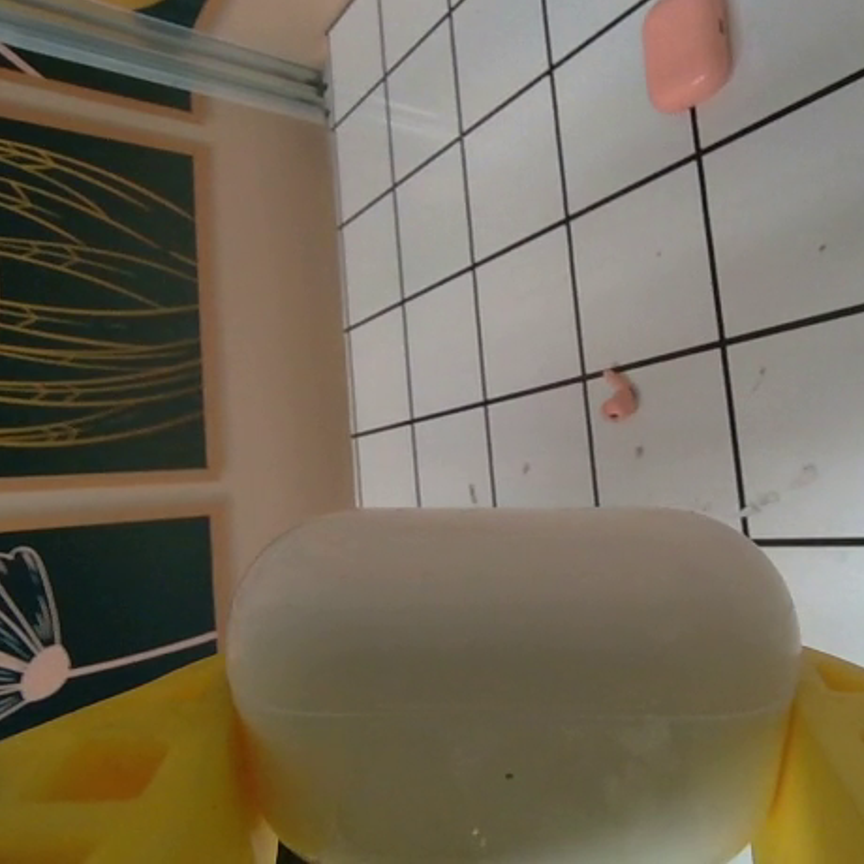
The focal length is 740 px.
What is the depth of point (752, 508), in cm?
36.2
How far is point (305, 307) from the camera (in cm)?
76.5
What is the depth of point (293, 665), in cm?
7.1
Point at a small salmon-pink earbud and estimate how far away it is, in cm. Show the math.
Pixel: (618, 408)
Endpoints: (619, 420), (621, 373)
Apparent size = √((621 − 619)² + (420 − 373)²) = 47 px
Physical size ≈ 2.7 cm
Depth = focal length × physical size ÷ apparent size = 740 × 2.7 ÷ 47 = 42.5 cm
